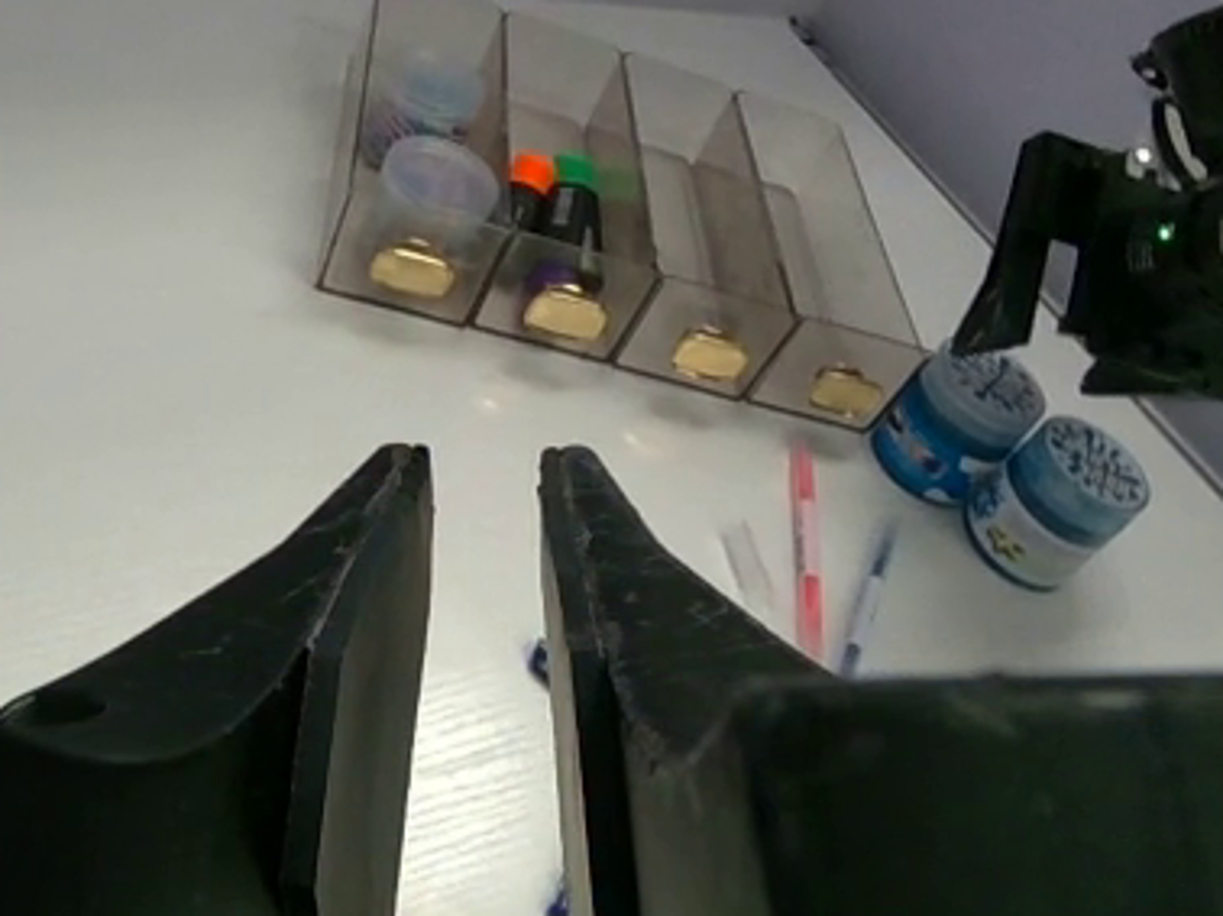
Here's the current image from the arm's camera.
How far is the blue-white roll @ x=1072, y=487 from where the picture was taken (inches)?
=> Approx. 24.6 inches.
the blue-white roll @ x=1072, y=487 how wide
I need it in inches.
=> Approx. 2.4 inches.
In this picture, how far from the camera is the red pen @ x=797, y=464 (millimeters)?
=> Approx. 662 millimeters.
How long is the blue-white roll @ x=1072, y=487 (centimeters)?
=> Approx. 9.0 centimeters.
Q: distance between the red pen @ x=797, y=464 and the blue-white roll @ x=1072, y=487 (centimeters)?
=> Approx. 13.5 centimeters.
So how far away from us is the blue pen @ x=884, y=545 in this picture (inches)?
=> Approx. 25.2 inches.
